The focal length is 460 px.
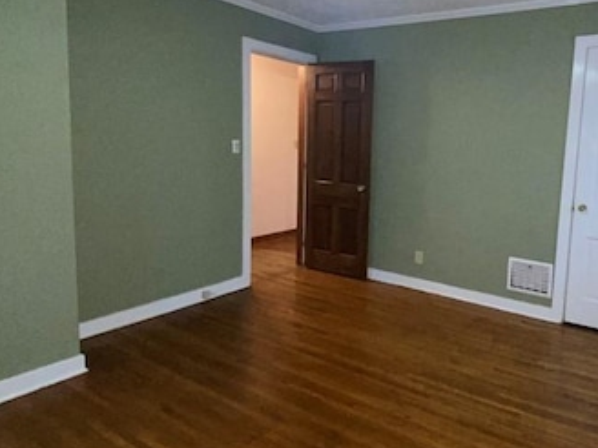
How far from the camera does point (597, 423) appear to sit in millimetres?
2114

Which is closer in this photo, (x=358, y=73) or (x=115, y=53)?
(x=115, y=53)

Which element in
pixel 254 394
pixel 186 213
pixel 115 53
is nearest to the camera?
pixel 254 394

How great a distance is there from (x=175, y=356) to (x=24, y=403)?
0.74 meters

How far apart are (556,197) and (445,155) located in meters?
1.00

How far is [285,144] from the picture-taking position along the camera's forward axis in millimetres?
6387

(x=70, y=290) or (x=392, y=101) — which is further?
(x=392, y=101)

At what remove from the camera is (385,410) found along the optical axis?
2351 millimetres

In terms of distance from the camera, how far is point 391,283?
4.32 m

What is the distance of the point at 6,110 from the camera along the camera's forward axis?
2.45 m

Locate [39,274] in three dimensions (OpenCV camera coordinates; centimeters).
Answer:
(-129, 24, 268)

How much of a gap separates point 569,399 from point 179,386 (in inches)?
83.5

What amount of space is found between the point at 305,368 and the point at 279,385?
218 millimetres

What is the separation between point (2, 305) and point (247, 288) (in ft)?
6.44

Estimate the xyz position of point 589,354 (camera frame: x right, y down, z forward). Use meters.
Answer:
(1.95, 0.87, 2.79)

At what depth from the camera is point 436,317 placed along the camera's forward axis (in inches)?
138

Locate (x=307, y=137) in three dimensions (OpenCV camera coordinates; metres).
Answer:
(0.13, -0.89, 4.64)

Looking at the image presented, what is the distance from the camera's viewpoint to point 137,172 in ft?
11.3

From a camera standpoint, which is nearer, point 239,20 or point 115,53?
point 115,53

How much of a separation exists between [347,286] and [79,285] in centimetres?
209

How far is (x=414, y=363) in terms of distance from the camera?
2.80 m

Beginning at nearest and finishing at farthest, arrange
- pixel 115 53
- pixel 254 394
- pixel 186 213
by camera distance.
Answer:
pixel 254 394
pixel 115 53
pixel 186 213

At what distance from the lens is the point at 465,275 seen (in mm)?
3805
